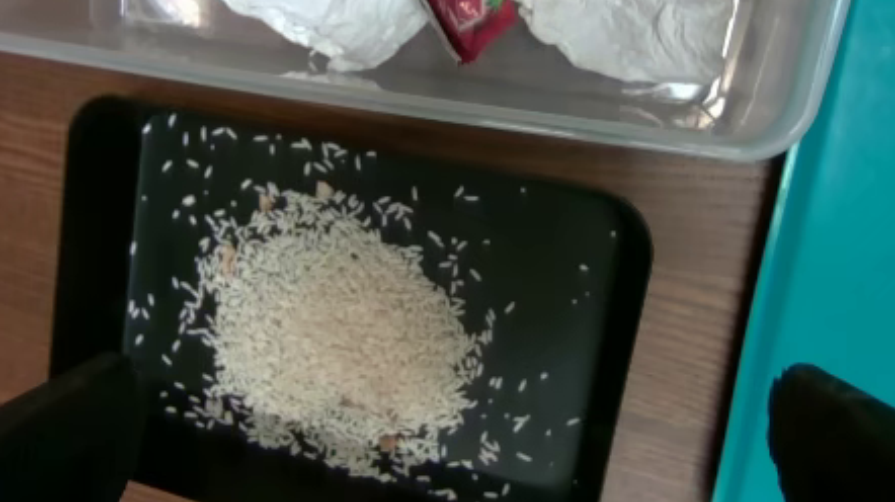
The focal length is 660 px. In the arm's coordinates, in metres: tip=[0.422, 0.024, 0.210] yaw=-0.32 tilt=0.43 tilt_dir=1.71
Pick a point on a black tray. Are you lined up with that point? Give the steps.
Black tray: at (553, 227)
Spot straight below the gripper: (549, 197)
Gap right in the image ≈ 0.002 m
Gap up in the image ≈ -0.015 m
Image right, in the arm's axes = (cos(yaw), sin(yaw)) = (cos(-0.32), sin(-0.32)) = (0.949, -0.315)
Image up, in the arm's axes = (-sin(yaw), cos(yaw)) = (0.315, 0.949)
Move = gap right × image right + gap up × image up = 0.002 × (0.949, -0.315) + (-0.015) × (0.315, 0.949) = (-0.003, -0.015) m
New position = tip + move = (0.422, 0.024) + (-0.003, -0.015) = (0.419, 0.009) m
Length of the move = √((-0.003)² + (-0.015)²) = 0.015 m
Lined up (within 0.02 m)? 0.015 < 0.02, so yes
